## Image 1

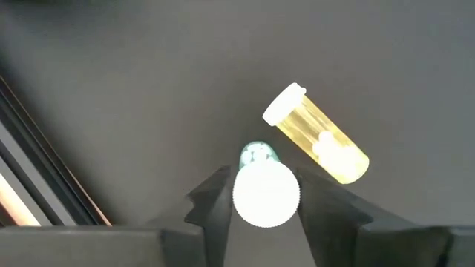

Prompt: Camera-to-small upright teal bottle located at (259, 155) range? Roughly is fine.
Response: I'd say 121 millimeters.

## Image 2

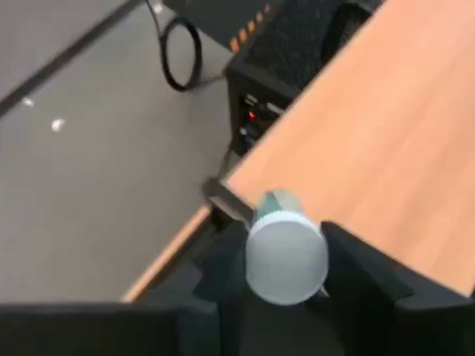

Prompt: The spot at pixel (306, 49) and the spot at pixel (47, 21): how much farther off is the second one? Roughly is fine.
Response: My estimate is 728 millimeters.

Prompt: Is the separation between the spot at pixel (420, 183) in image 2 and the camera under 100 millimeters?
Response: No.

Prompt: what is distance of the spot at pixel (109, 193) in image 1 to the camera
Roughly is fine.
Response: Depth: 151 millimeters.

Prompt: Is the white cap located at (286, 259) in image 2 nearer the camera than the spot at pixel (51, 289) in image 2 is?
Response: Yes.

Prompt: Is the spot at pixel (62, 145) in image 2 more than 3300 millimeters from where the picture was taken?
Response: No.

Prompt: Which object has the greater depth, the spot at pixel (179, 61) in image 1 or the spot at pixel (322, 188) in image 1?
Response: Probably the spot at pixel (179, 61) in image 1.

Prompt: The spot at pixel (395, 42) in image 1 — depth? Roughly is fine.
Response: I'd estimate 137 millimeters.

